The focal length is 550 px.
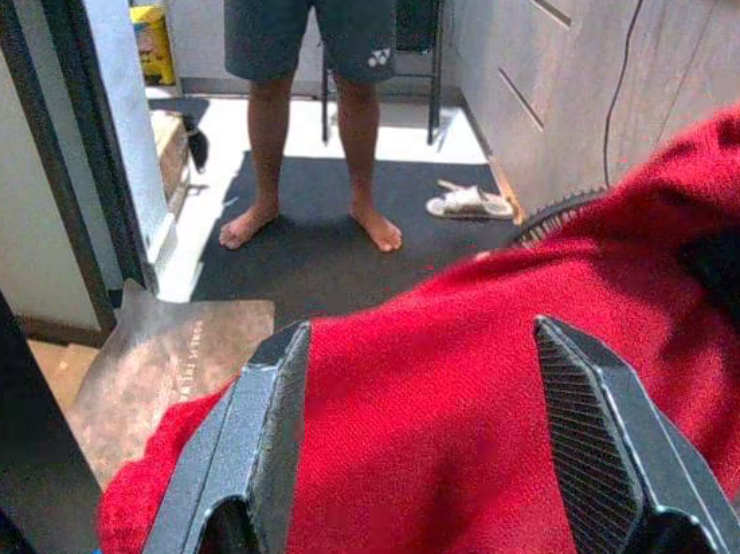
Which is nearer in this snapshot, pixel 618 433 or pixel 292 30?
pixel 618 433

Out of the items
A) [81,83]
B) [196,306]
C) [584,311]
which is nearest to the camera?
[584,311]

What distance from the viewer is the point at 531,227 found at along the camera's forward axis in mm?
580

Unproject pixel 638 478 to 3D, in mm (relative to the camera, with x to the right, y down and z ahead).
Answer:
(35, 26, 72)

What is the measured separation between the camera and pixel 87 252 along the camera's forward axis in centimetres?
97.7

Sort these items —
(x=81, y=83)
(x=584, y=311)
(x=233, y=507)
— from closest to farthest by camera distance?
(x=233, y=507)
(x=584, y=311)
(x=81, y=83)

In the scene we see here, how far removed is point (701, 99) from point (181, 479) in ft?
3.082

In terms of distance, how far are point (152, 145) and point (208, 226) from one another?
0.923 ft

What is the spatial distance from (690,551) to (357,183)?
135.2cm

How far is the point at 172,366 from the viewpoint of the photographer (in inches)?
41.59

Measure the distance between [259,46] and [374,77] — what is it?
9.98 inches

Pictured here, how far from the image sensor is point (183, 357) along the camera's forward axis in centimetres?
107.6

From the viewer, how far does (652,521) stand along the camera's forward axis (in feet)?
0.227

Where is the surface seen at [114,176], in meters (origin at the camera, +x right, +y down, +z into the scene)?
(-0.490, -0.193, 1.031)

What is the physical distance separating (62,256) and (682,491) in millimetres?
1074

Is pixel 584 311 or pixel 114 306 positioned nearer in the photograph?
pixel 584 311

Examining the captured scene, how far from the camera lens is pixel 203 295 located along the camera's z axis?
3.991ft

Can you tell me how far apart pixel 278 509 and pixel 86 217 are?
1057 millimetres

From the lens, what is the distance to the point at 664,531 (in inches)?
2.72

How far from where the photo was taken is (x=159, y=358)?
1066 millimetres

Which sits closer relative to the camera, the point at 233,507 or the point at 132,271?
the point at 233,507

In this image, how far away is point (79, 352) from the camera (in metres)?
1.061

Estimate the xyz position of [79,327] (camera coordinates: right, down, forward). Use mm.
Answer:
(-572, 101, 1059)
